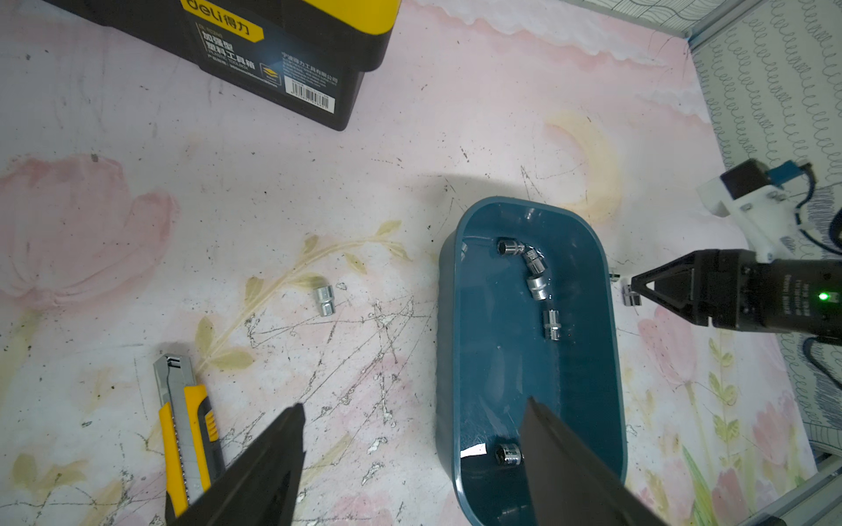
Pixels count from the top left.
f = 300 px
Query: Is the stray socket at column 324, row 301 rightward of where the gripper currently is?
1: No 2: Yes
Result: 1
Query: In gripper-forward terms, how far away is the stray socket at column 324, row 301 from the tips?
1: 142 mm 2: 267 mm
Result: 1
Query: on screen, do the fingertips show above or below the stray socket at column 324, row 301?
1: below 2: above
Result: 1
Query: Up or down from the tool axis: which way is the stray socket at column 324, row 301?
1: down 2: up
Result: 1
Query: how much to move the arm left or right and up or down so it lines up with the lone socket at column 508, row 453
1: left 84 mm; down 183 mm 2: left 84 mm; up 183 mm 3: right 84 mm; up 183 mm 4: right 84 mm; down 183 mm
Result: 4
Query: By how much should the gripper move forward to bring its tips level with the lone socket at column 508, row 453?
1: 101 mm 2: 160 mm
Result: 1
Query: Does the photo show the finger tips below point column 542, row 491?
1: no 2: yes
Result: 1
